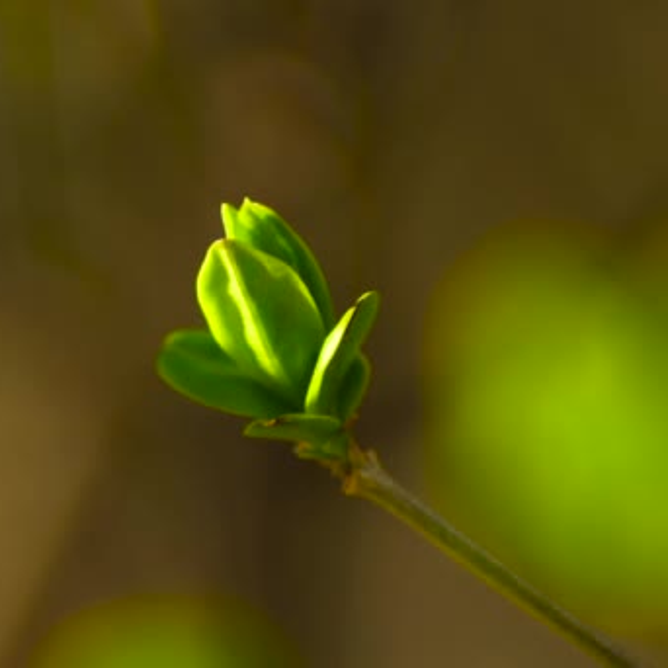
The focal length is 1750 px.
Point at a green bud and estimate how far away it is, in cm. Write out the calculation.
Pixel: (260, 317)
Endpoints: (215, 243), (305, 393)
Apparent span = sqrt((305 - 215)**2 + (393 - 243)**2) = 175 px
Real span ~ 1.3 cm
Depth = focal length * real span / apparent span = 1750 * 1.3 / 175 = 13.0 cm
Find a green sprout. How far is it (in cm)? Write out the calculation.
Pixel: (272, 338)
Endpoints: (221, 208), (327, 461)
Apparent span = sqrt((327 - 221)**2 + (461 - 208)**2) = 274 px
Real span ~ 2.1 cm
Depth = focal length * real span / apparent span = 1750 * 2.1 / 274 = 13.4 cm
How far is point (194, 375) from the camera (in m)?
0.138
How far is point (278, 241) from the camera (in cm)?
14.3
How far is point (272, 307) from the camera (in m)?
0.133
